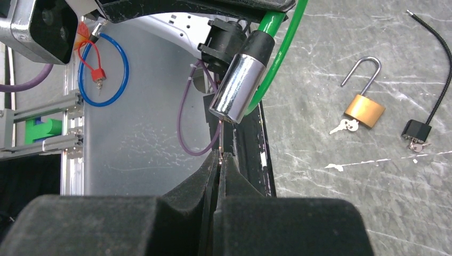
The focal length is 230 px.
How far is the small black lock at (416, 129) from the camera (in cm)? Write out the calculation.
True size: about 3.4 cm
Edges: (412, 140), (420, 122)
Apparent size = sqrt((420 - 412)^2 + (140 - 122)^2) = 20 px
Distance from the camera = focal length * true size / apparent size = 230 * 3.4 / 20 = 39.1 cm
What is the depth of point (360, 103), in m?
0.44
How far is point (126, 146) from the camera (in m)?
0.60
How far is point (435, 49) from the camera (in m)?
0.43
